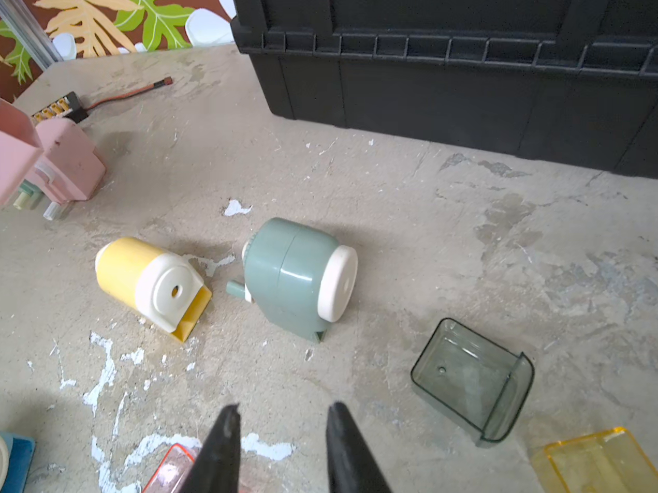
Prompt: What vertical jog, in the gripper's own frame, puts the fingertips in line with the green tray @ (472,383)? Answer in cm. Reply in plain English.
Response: Move 10.8 cm down.

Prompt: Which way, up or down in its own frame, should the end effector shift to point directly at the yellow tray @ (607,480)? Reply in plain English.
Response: Shift down.

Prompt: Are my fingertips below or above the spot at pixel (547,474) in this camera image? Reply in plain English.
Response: In the camera image, the fingertips are above the spot at pixel (547,474).

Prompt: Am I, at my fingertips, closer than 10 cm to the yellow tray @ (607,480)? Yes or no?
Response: no

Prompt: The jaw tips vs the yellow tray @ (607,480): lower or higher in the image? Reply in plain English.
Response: In the image, the jaw tips appear higher than the yellow tray @ (607,480).

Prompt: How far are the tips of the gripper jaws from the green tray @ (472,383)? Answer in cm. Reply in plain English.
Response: About 19.9 cm from the green tray @ (472,383).

